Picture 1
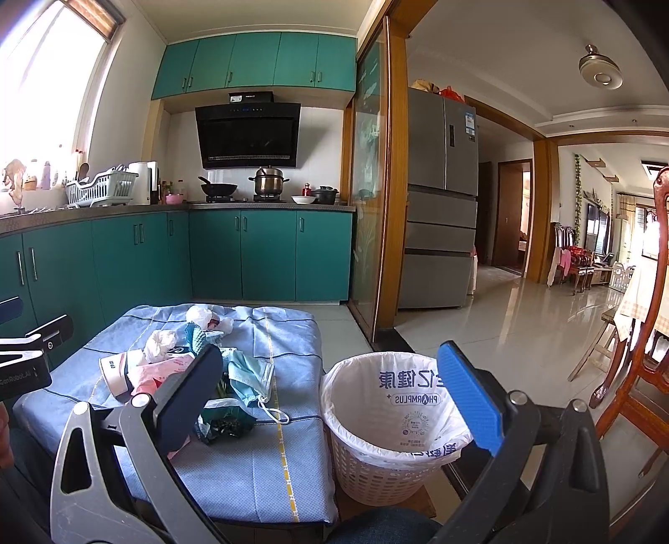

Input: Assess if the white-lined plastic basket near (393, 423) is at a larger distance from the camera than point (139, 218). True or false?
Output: false
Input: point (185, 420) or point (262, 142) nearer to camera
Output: point (185, 420)
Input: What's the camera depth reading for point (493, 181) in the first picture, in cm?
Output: around 406.1 cm
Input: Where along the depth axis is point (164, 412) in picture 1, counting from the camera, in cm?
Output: around 6.3 cm
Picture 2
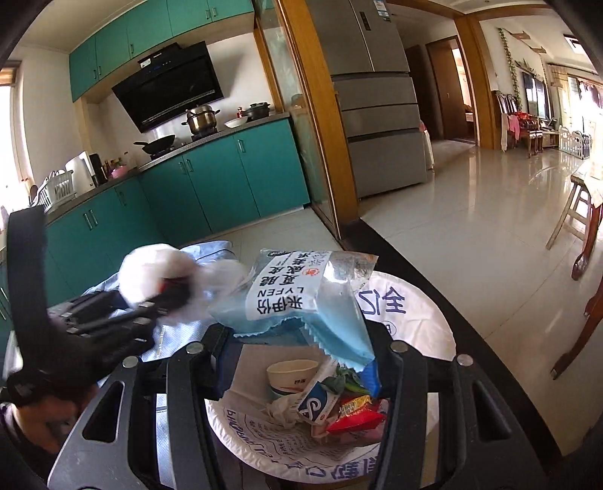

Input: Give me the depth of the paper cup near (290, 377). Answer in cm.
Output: around 32.4 cm
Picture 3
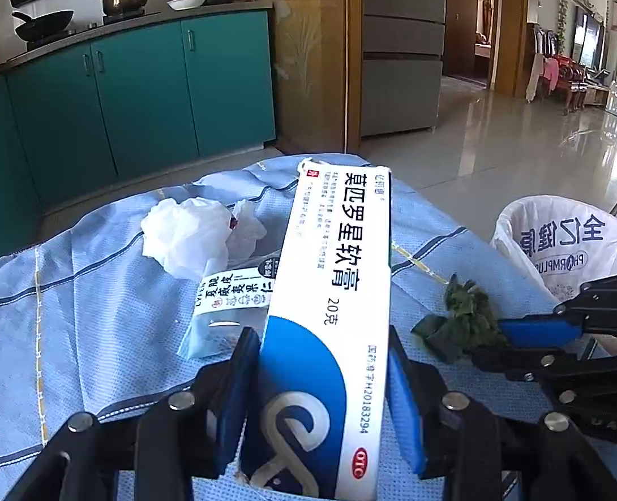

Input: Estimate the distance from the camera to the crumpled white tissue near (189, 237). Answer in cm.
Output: around 23.6 cm
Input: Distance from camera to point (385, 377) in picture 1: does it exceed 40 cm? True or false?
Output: true
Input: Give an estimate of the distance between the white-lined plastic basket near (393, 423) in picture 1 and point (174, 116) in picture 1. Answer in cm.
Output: around 299.2 cm
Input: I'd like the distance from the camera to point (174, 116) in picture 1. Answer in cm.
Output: around 193.1 cm
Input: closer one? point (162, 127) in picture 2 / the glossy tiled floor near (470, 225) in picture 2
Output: the glossy tiled floor near (470, 225) in picture 2
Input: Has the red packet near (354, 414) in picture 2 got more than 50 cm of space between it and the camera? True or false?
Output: false
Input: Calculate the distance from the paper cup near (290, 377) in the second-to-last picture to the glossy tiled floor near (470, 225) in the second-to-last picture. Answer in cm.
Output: around 140.0 cm
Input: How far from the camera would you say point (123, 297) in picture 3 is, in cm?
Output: around 24.5 cm
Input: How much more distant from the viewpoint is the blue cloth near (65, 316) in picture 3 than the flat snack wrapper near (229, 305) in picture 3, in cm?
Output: around 3.6 cm
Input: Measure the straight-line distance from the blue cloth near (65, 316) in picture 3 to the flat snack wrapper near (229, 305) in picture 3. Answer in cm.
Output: around 16.4 cm
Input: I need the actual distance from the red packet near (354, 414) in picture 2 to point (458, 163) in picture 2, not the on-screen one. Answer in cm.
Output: around 294.2 cm
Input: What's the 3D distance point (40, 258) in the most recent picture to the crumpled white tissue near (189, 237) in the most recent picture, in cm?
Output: around 19.7 cm
